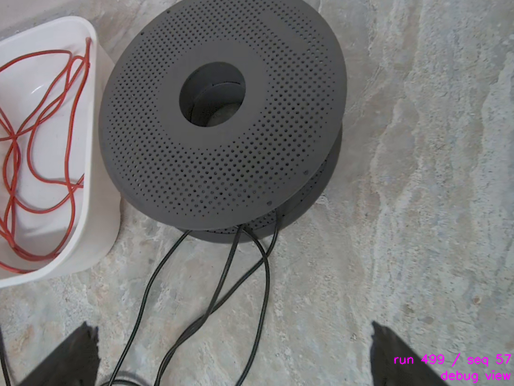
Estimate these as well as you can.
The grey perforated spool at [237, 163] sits 13.5 cm from the gripper's fingertips.
